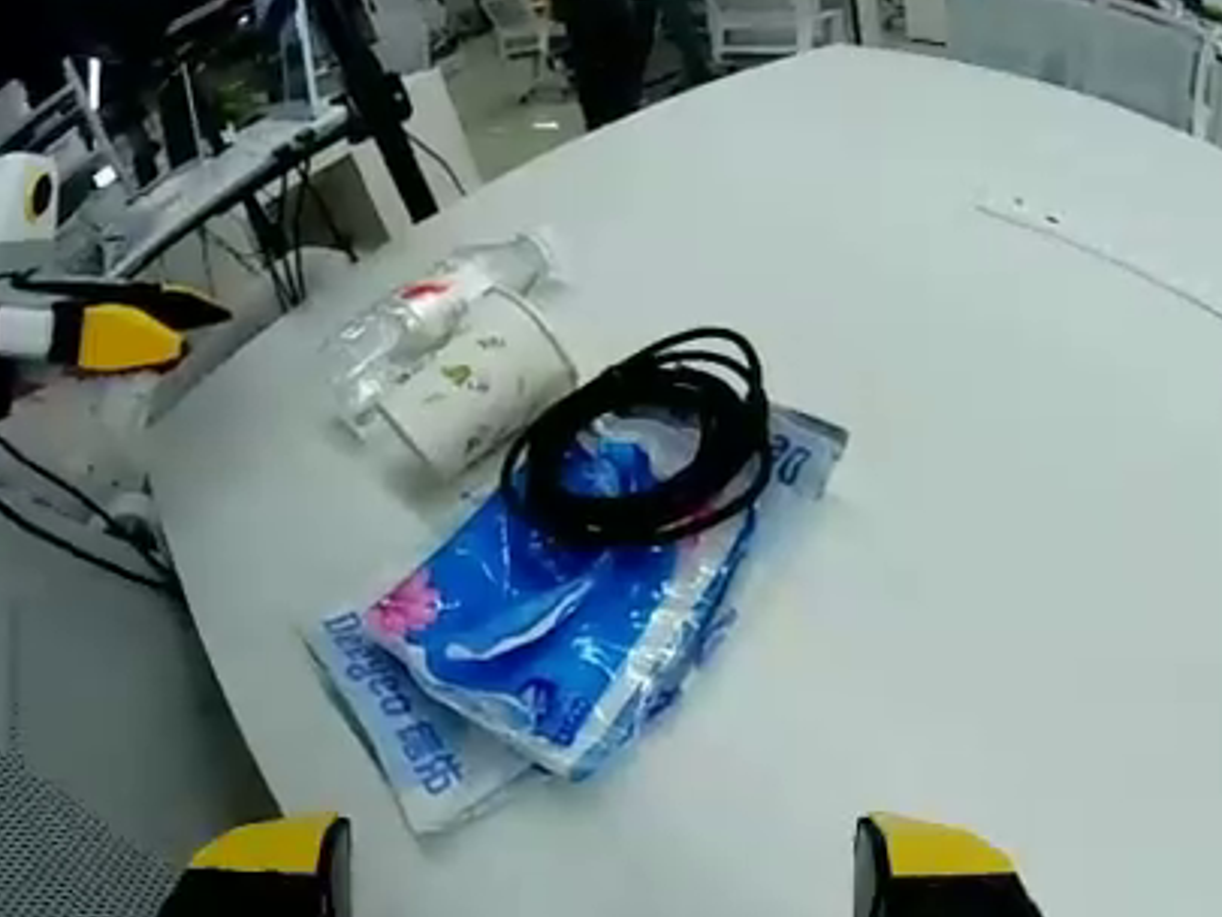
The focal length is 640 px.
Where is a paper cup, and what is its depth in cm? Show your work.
Pixel: (505, 363)
Edge pixels: (408, 445), (545, 326)
Apparent span = √((545 - 408)² + (445 - 326)²) = 181 px
Physical span ≈ 8.3 cm
Depth = focal length · physical span / apparent span = 640 · 8.3 / 181 = 29.3 cm
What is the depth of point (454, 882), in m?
0.19
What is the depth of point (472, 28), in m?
3.75
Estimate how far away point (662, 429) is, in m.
0.24
